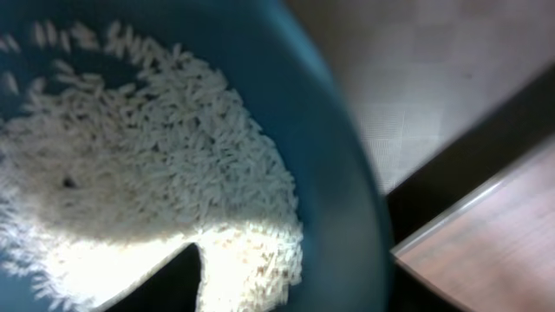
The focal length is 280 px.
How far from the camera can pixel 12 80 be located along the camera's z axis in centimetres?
9.2

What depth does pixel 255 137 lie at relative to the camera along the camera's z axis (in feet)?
0.32

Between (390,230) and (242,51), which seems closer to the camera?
(242,51)

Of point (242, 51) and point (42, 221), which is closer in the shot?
point (242, 51)

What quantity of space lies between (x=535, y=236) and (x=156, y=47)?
0.16m

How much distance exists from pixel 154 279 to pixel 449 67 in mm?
104

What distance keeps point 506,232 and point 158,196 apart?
14.2 centimetres

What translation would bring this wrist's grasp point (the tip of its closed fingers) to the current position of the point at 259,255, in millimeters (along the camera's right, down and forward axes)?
(-7, 7, 21)

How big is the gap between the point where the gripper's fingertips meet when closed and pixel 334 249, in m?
0.02

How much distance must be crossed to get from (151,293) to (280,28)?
7.7 centimetres

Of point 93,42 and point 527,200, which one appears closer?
point 93,42

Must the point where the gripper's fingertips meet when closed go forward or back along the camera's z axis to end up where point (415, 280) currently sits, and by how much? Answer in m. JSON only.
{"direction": "back", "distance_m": 0.030}

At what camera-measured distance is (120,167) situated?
10.5 centimetres

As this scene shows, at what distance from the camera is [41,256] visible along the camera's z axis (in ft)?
0.41

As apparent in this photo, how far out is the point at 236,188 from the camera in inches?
4.18

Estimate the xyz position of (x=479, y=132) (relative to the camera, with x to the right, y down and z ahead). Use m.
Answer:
(0.070, -0.009, 0.097)

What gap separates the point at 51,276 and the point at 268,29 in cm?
14.7

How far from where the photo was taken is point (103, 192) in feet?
0.36

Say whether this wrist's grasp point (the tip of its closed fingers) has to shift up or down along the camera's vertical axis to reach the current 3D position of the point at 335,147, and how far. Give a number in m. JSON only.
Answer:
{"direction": "up", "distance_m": 0.037}

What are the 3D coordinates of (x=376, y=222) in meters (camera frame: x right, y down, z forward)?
(0.036, 0.024, 0.104)

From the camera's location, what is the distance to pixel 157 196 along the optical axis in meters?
0.11

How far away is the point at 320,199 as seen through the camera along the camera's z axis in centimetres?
10.3

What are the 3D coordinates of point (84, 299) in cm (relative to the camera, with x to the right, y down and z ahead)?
(-9.4, 6.9, 13.5)

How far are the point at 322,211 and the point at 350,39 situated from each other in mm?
59

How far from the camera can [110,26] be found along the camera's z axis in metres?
0.08
